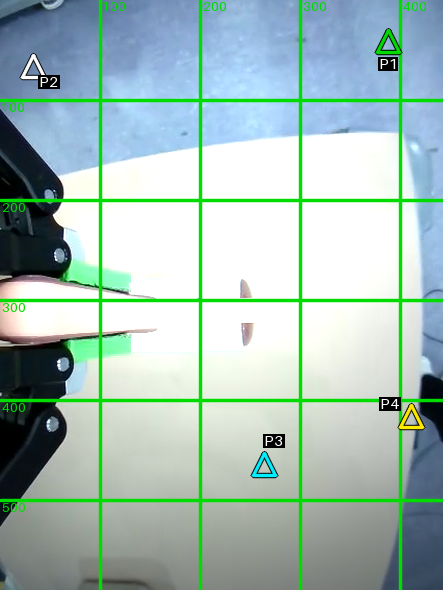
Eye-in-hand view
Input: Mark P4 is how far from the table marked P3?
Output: Approx. 179 mm
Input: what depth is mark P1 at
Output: Approx. 1102 mm
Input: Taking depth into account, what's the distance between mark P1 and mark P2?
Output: Approx. 1307 mm
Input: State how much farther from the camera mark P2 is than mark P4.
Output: Approx. 680 mm
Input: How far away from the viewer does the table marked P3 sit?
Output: Approx. 386 mm
